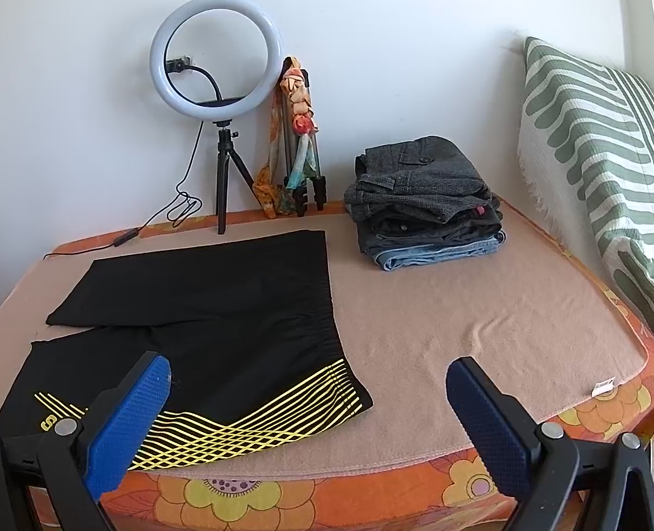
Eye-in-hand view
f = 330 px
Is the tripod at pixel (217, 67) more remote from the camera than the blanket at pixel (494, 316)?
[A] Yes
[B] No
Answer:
[A]
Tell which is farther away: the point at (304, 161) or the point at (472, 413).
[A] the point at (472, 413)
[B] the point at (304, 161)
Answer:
[B]
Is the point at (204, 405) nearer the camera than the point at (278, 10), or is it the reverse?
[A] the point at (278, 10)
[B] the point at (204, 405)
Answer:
[B]
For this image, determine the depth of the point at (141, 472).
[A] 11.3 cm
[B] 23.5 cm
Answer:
[B]
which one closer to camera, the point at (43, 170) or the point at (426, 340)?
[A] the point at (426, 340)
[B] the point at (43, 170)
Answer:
[A]
